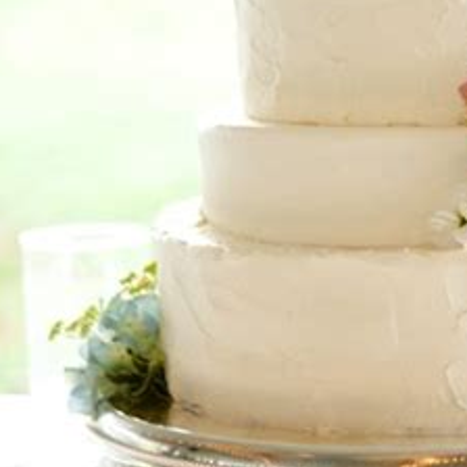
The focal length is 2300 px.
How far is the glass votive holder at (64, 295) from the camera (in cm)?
348.4
